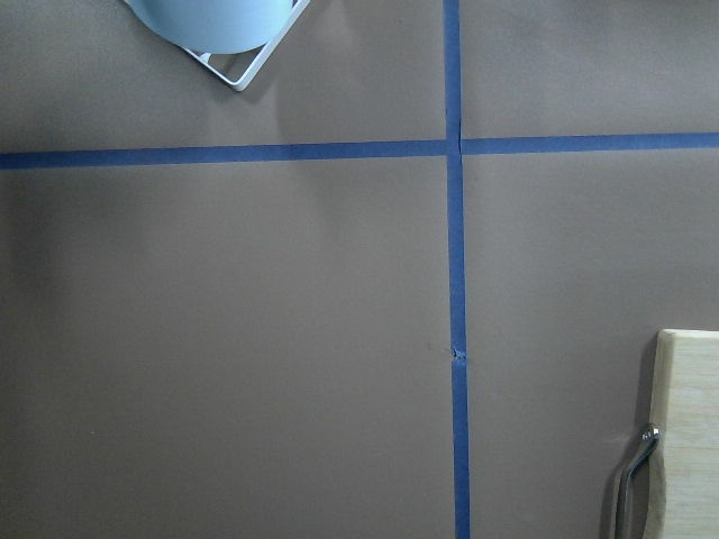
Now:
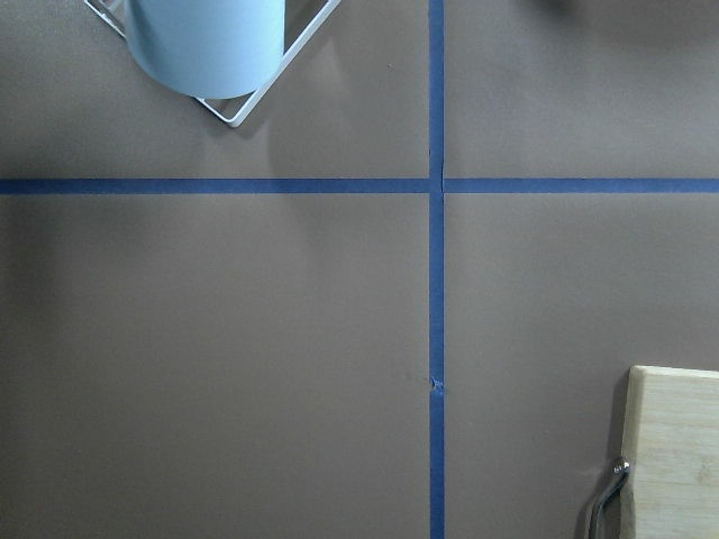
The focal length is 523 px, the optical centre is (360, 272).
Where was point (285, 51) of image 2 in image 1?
[294, 4]
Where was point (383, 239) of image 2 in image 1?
[399, 205]
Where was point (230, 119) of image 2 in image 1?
[236, 82]
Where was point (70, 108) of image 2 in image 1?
[65, 76]
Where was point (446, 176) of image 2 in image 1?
[464, 137]
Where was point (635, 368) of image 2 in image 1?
[663, 332]
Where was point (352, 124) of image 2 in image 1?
[363, 84]
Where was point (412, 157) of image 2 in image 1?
[428, 118]
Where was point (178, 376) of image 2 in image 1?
[191, 354]
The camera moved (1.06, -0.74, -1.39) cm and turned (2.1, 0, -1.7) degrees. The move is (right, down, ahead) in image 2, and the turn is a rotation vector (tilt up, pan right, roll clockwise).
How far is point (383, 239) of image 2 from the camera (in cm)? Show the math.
Same point in image 1: (399, 205)
Lens distortion: small
Corrected for the turn = (399, 205) rotated by (-2.1, 0, 1.7) degrees = (401, 226)
Parallax in x = 401 - 383 = 18 px
Pixels from centre = 401 - 360 = 41 px
Depth = (focal length * move right - pixels from centre * move ahead) / parallax = (523 * 1.06 - 41 * (-1.39)) / 18 = (554.38 - (-56.99)) / 18 = 611.37 / 18 = 34.0 cm
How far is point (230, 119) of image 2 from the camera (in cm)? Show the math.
Same point in image 1: (236, 82)
Lens distortion: small
Corrected for the turn = (236, 82) rotated by (-2.1, 0, 1.7) degrees = (243, 100)
Parallax in y = 100 - 119 = -19 px
Pixels from centre = 100 - 272 = -172 px
Depth = (focal length * move down - pixels from centre * move ahead) / parallax = (523 * (-0.74) - (-172) * (-1.39)) / (-19) = (-387.02 - 239.08) / (-19) = -626.1 / (-19) = 33.0 cm
